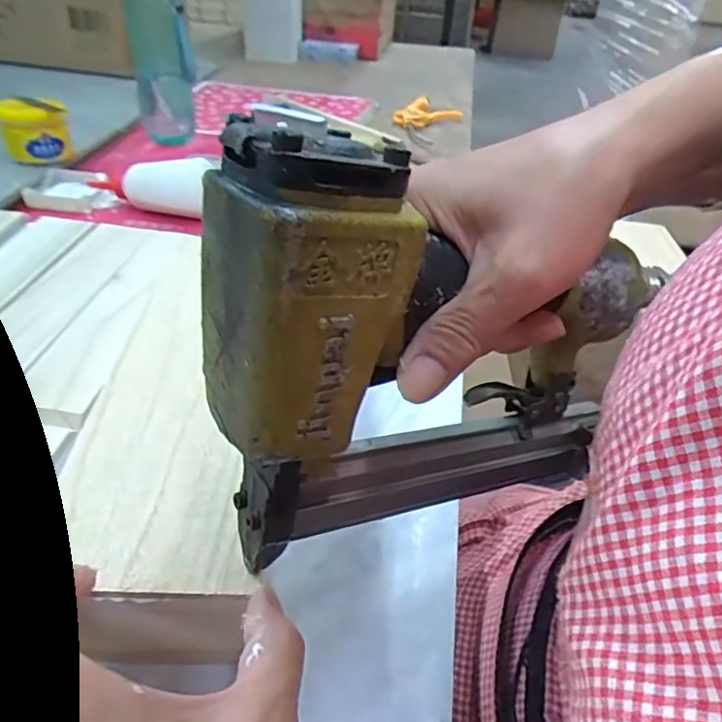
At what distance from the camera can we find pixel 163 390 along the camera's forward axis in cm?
33.4

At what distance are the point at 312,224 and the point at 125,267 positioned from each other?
427 mm

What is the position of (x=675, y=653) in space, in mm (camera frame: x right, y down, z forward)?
(65, 61, 123)

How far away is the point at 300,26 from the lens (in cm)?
139.2

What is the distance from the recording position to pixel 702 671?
0.12m

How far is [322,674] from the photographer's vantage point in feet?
0.91

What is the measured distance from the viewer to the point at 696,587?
0.12 m

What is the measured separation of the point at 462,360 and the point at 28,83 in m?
1.20

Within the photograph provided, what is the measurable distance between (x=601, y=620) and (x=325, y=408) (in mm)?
98

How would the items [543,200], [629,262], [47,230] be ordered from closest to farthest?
[543,200] → [629,262] → [47,230]

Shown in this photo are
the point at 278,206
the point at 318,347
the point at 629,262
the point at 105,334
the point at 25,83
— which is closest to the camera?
the point at 278,206

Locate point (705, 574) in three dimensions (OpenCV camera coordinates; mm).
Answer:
(69, 43, 119)

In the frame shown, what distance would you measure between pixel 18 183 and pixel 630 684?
0.77 metres

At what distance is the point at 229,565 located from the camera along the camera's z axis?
25.1 centimetres

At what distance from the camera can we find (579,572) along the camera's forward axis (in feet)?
0.51

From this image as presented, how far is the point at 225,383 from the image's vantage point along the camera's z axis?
19.4 centimetres

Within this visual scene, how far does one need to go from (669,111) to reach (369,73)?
134.5 cm

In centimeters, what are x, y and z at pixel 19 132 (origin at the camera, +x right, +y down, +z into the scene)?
(-40.7, -27.2, 70.3)

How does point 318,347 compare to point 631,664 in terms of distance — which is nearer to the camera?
point 631,664

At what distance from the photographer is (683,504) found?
0.13m

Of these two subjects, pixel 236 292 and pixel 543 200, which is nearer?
pixel 236 292

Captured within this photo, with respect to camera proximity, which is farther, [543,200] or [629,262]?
[629,262]
